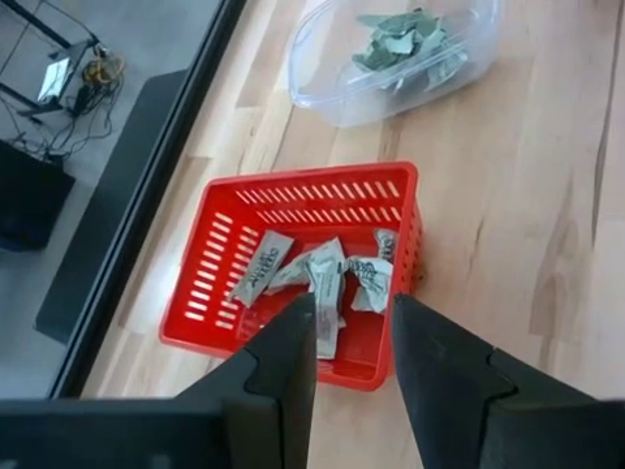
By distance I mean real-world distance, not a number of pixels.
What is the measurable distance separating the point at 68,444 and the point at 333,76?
1.148ft

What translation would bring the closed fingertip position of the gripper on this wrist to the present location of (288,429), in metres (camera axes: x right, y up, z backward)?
(-0.015, -0.010, 0.045)

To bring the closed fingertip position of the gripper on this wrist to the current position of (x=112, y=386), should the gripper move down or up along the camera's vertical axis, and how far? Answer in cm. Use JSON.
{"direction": "down", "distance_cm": 10.5}

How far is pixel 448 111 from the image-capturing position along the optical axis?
0.916 feet

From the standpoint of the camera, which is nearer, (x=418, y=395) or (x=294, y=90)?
(x=418, y=395)

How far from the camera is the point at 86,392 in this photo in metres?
0.360

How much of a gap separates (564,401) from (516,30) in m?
0.288

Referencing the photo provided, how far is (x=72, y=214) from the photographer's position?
2.154 m

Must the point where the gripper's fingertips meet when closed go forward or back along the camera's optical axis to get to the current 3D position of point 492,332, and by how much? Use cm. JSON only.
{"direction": "forward", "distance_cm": 10.5}

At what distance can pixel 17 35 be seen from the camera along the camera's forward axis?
3703 mm

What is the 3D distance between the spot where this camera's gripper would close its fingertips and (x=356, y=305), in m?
0.131

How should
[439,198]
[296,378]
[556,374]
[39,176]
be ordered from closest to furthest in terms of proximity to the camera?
[296,378] → [556,374] → [439,198] → [39,176]

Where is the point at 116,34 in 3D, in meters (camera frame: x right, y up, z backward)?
(-1.296, 1.324, -2.797)

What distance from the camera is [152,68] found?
233.5 centimetres

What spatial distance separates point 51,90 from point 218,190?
3022 millimetres

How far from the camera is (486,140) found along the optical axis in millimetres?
257

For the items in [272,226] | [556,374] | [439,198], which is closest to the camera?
[556,374]

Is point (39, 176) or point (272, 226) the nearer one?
point (272, 226)

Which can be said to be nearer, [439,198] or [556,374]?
[556,374]

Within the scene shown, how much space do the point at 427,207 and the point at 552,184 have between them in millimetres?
69

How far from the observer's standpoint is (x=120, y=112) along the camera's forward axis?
233.1 centimetres

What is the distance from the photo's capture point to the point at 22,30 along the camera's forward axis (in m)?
3.678

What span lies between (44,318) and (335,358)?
210.0 centimetres

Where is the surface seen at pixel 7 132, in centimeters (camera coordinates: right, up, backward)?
(-216.0, 72.4, -298.5)

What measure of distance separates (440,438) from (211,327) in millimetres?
226

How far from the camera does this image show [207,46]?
17.74 inches

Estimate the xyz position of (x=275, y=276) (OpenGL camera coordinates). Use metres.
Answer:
(-0.025, -0.029, -0.292)
